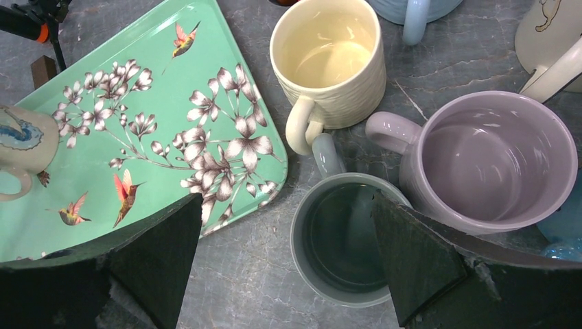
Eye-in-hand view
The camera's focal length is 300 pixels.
How far left or right should I steer the arm to line up with the grey mug at (334,242)? No need to be exact. Write numbers in words.
Right four centimetres.
How far to go forward till I'm level with the cream mug at (29,128)? No need to be exact. Write numbers in words.
Twenty centimetres.
Camera distance of the green tray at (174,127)? No need to be exact. Write numbers in words.
Thirty-six centimetres.
Let me know the depth of the grey mug at (334,242). No need to be exact. Write numbers in words.
Twenty-eight centimetres.
